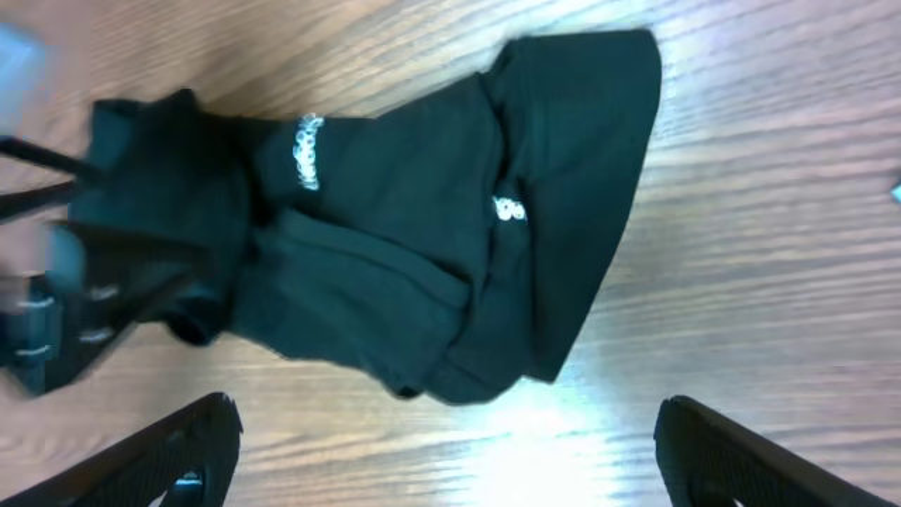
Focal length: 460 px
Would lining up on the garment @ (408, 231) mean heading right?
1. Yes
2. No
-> 2
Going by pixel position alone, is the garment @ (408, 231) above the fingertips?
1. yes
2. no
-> 1
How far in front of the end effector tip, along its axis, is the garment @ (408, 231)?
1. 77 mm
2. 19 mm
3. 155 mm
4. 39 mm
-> 3
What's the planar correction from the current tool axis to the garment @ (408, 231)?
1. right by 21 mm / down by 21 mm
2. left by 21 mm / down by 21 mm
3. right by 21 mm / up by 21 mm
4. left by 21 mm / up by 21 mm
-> 2
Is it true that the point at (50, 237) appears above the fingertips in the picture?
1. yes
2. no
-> 1
